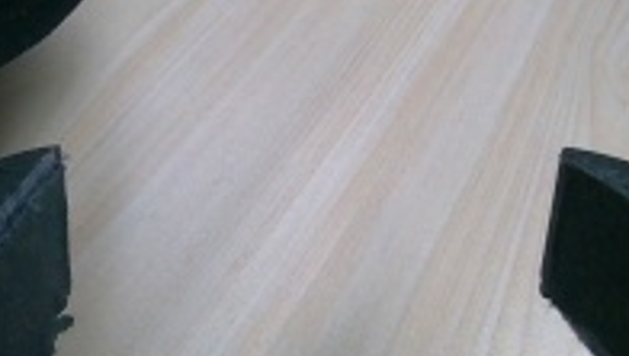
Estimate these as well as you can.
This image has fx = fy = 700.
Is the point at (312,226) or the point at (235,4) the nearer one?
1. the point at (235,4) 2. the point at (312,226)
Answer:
2.
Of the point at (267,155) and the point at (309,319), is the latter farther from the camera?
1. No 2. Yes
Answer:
1.
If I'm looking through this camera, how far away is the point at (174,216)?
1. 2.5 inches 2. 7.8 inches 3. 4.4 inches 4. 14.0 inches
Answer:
2.
